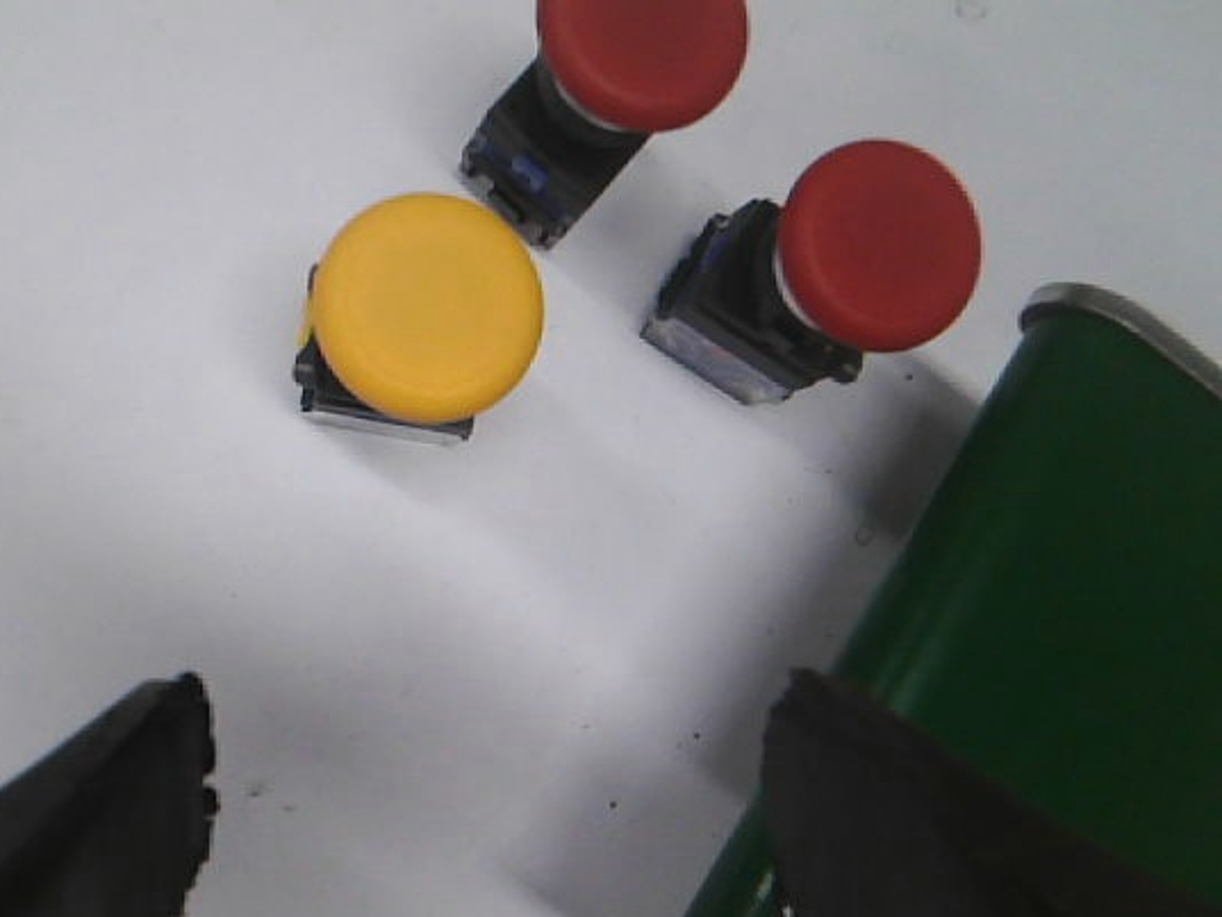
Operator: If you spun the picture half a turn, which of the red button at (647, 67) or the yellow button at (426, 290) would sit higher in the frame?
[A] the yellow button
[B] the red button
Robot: A
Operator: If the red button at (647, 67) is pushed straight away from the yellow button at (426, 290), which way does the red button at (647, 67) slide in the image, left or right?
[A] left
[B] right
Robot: B
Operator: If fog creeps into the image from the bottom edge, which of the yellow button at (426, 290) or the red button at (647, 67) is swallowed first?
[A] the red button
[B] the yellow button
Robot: B
